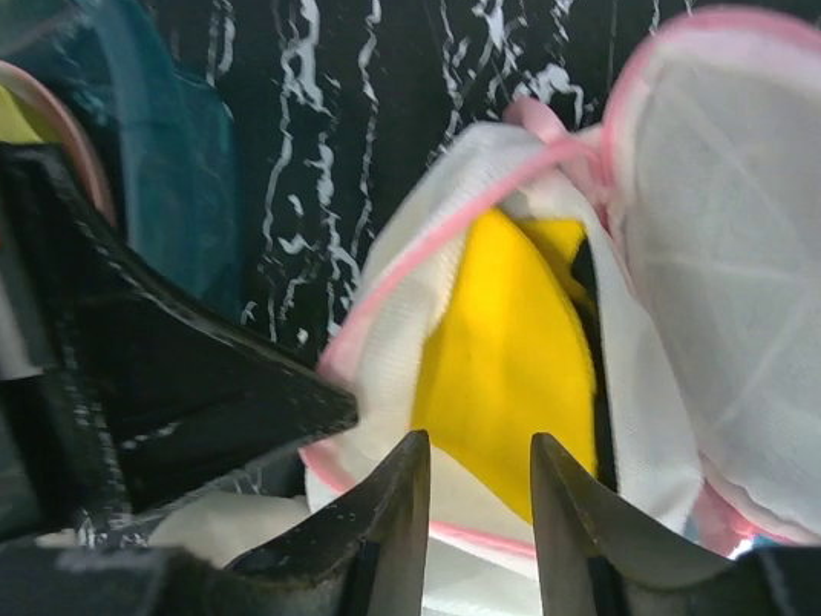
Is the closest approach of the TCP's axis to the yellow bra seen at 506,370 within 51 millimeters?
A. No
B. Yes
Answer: B.
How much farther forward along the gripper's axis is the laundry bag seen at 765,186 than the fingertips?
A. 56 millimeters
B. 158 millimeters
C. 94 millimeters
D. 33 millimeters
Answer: C.
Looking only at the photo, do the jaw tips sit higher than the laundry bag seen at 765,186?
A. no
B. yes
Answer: A.
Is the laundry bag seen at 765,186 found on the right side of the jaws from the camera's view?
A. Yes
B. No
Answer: A.
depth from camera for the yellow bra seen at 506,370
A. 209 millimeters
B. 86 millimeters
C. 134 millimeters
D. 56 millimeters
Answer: A.
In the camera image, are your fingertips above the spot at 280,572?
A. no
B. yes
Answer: B.
